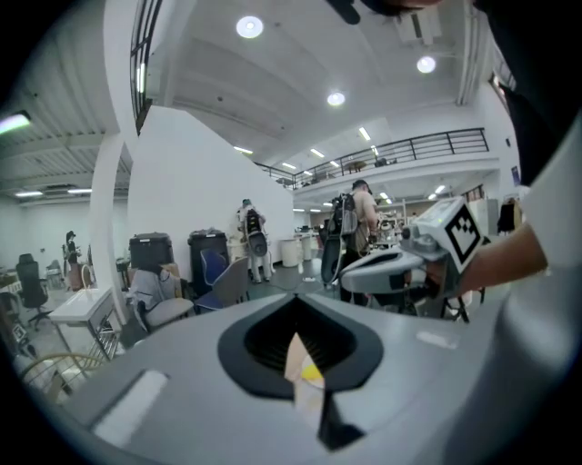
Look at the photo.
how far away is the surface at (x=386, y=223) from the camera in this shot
13.8 feet.

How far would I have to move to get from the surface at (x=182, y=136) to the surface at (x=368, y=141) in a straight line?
27.7 feet.

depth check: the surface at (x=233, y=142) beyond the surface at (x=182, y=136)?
Yes.

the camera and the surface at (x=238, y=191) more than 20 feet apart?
No.

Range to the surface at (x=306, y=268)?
11.4 feet.

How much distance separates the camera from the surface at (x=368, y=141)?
21.0 feet.

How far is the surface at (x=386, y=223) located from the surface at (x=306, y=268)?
10.7 feet.

